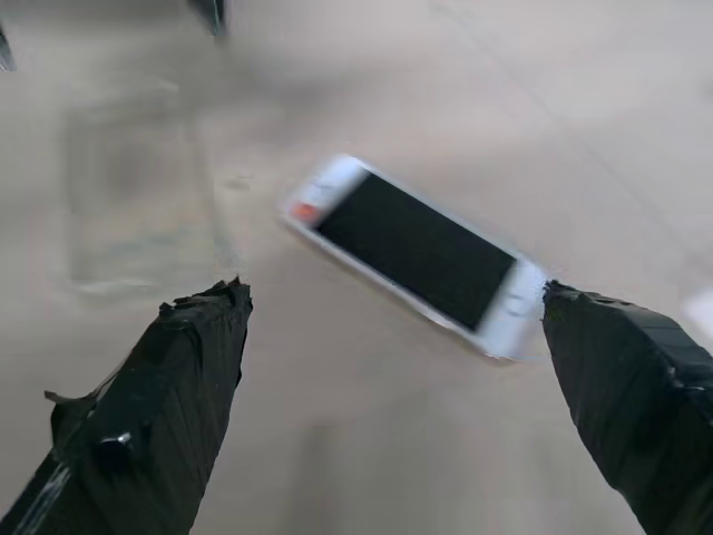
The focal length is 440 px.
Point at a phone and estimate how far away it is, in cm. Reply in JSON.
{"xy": [418, 251], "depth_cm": 19.6}
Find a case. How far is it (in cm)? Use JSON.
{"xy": [139, 190], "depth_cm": 20.1}
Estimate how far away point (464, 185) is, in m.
0.221
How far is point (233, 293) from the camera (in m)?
0.097
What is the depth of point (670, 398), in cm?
6.1
